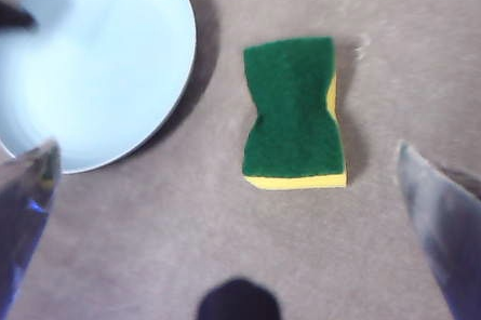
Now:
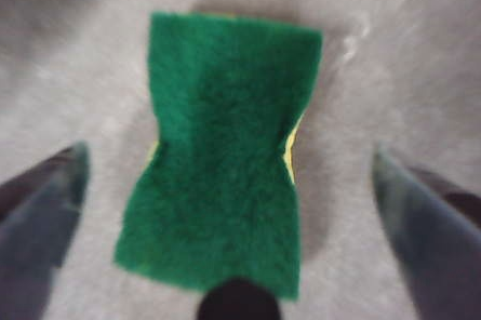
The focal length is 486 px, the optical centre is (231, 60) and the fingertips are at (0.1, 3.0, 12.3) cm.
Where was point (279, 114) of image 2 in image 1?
[317, 83]
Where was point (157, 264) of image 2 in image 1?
[265, 166]
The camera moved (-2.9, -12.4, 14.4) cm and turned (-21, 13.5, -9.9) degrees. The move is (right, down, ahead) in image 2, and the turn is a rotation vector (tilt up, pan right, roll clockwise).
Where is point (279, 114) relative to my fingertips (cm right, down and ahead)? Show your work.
Match in image 1: (317, 83)
Lens distortion: small
Without the rotation = (317, 83) rotated by (21, -13.5, 9.9) degrees = (213, -94)
Shift in y = -94 - 114 = -208 px
Pixels from centre = -94 - 60 = -154 px
Depth = (focal length * move down - pixels from centre * move ahead) / shift = (486 * (-12.4) - (-154) * 14.4) / (-208) = (-6026.4 - (-2217.6)) / (-208) = -3808.8 / (-208) = 18.3 cm
Right of the camera = (x - centre x) * depth / focal length = (279 - 231) * 18.3 / 486 = 1.8 cm
Down from the camera = (y - centre y) * depth / focal length = (114 - 60) * 18.3 / 486 = 2.0 cm
From the fingertips = (right, down, depth) - fingertips = (1.8, 2.0, 18.3) - (0.1, 3.0, 12.3) = (1.7, -1.0, 6.0) cm
Between the fingers? no
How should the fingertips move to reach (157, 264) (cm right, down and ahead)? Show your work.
Match in image 1: (265, 166)
Lens distortion: small
Without the rotation = (265, 166) rotated by (21, -13.5, 9.9) degrees = (146, -20)
Shift in y = -20 - 264 = -284 px
Pixels from centre = -20 - 60 = -80 px
Depth = (focal length * move down - pixels from centre * move ahead) / shift = (486 * (-12.4) - (-80) * 14.4) / (-284) = (-6026.4 - (-1152)) / (-284) = -4874.4 / (-284) = 17.2 cm
Right of the camera = (x - centre x) * depth / focal length = (157 - 231) * 17.2 / 486 = -2.6 cm
Down from the camera = (y - centre y) * depth / focal length = (264 - 60) * 17.2 / 486 = 7.2 cm
From the fingertips = (right, down, depth) - fingertips = (-2.6, 7.2, 17.2) - (0.1, 3.0, 12.3) = (-2.7, 4.2, 4.9) cm
Between the fingers? no
